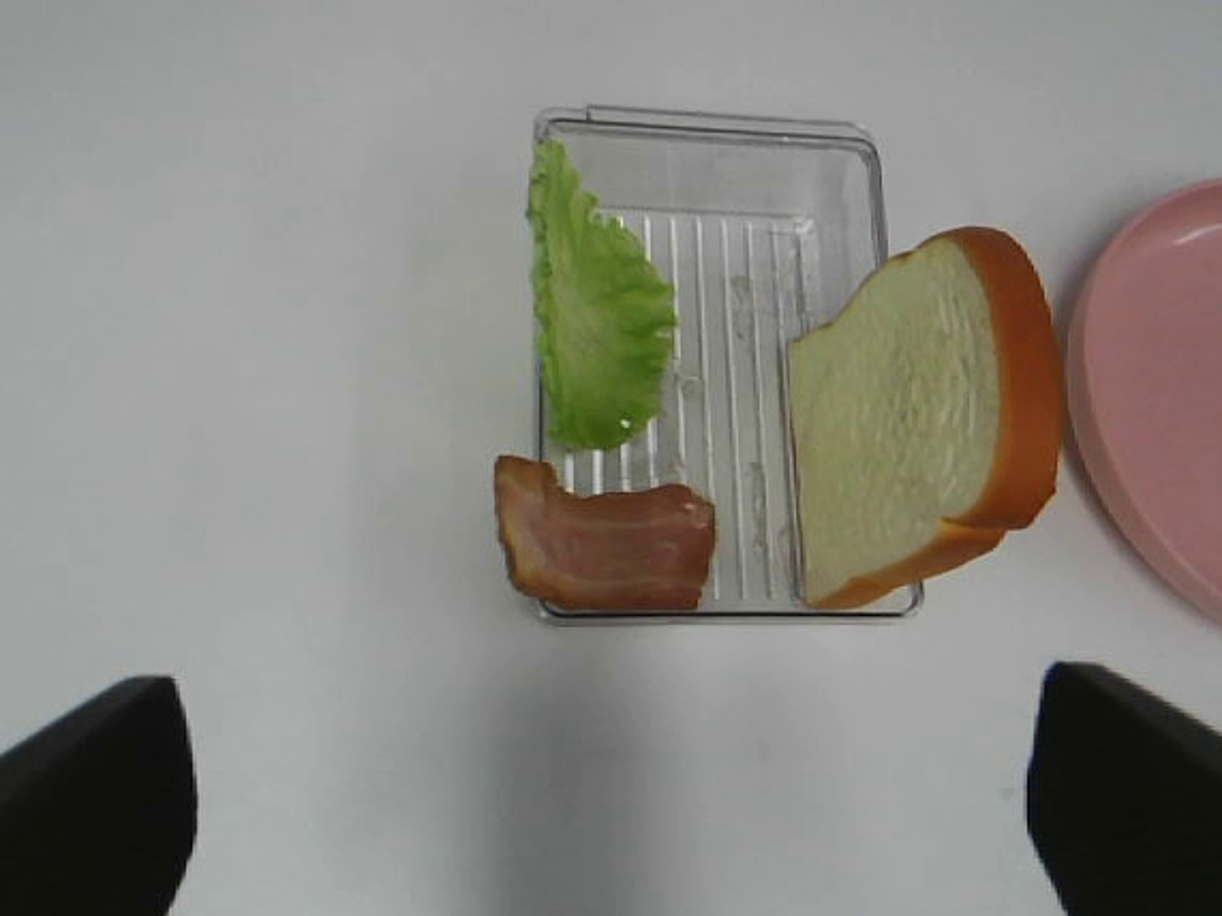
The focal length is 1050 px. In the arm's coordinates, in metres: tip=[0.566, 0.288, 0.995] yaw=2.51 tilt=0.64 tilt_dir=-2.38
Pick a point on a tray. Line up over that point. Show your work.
Tray: pixel (756, 212)
Going straight down, the gripper lands at: (495, 752)
Offset right in the image ≈ 0.104 m
Offset up in the image ≈ 0.224 m
Image right, in the arm's axes = (cos(yaw), sin(yaw)) = (cos(2.51), sin(2.51)) = (-0.807, 0.590)
Image up, in the arm's axes = (-sin(yaw), cos(yaw)) = (-0.590, -0.807)
Move = offset right · image right + offset up · image up = 0.104 · (-0.807, 0.590) + 0.224 · (-0.590, -0.807) = (-0.216, -0.119) m
Target = tip + move = (0.566, 0.288) + (-0.216, -0.119) = (0.350, 0.169) m
Distance to move = √((-0.216)² + (-0.119)²) = 0.247 m
Lined up to begin with (within 0.02 m)? 0.247 ≥ 0.02, so no
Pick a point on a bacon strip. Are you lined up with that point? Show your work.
Bacon strip: pixel (613, 551)
Going straight down, the gripper lands at: (495, 752)
Offset right in the image ≈ 0.040 m
Offset up in the image ≈ 0.072 m
Image right, in the arm's axes = (cos(yaw), sin(yaw)) = (cos(2.51), sin(2.51)) = (-0.807, 0.590)
Image up, in the arm's axes = (-sin(yaw), cos(yaw)) = (-0.590, -0.807)
Move = offset right · image right + offset up · image up = 0.040 · (-0.807, 0.590) + 0.072 · (-0.590, -0.807) = (-0.075, -0.035) m
Target = tip + move = (0.566, 0.288) + (-0.075, -0.035) = (0.491, 0.253) m
Distance to move = √((-0.075)² + (-0.035)²) = 0.083 m
Lined up (within 0.02 m)? 0.083 ≥ 0.02, so no
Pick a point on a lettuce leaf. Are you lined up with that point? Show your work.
Lettuce leaf: pixel (604, 304)
Going straight down, the gripper lands at: (495, 752)
Offset right in the image ≈ 0.037 m
Offset up in the image ≈ 0.171 m
Image right, in the arm's axes = (cos(yaw), sin(yaw)) = (cos(2.51), sin(2.51)) = (-0.807, 0.590)
Image up, in the arm's axes = (-sin(yaw), cos(yaw)) = (-0.590, -0.807)
Move = offset right · image right + offset up · image up = 0.037 · (-0.807, 0.590) + 0.171 · (-0.590, -0.807) = (-0.131, -0.116) m
Target = tip + move = (0.566, 0.288) + (-0.131, -0.116) = (0.435, 0.172) m
Distance to move = √((-0.131)² + (-0.116)²) = 0.175 m
Lined up (within 0.02 m)? 0.175 ≥ 0.02, so no
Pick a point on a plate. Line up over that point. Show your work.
Plate: pixel (1184, 341)
Going straight down, the gripper lands at: (495, 752)
Offset right in the image ≈ 0.291 m
Offset up in the image ≈ 0.175 m
Image right, in the arm's axes = (cos(yaw), sin(yaw)) = (cos(2.51), sin(2.51)) = (-0.807, 0.590)
Image up, in the arm's axes = (-sin(yaw), cos(yaw)) = (-0.590, -0.807)
Move = offset right · image right + offset up · image up = 0.291 · (-0.807, 0.590) + 0.175 · (-0.590, -0.807) = (-0.338, 0.030) m
Target = tip + move = (0.566, 0.288) + (-0.338, 0.030) = (0.228, 0.318) m
Distance to move = √((-0.338)² + 0.030²) = 0.339 m
Lined up to begin with (within 0.02 m)? 0.339 ≥ 0.02, so no
